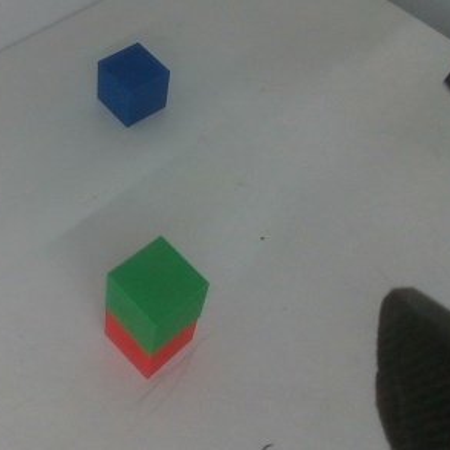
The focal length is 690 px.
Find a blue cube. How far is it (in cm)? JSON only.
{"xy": [132, 81], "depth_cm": 68.0}
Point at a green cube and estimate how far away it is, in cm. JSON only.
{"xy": [159, 280], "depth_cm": 48.3}
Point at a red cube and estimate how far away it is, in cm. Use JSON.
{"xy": [127, 345], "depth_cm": 53.2}
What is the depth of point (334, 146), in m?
0.70
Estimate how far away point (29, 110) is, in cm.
71.6
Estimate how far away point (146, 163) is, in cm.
68.2
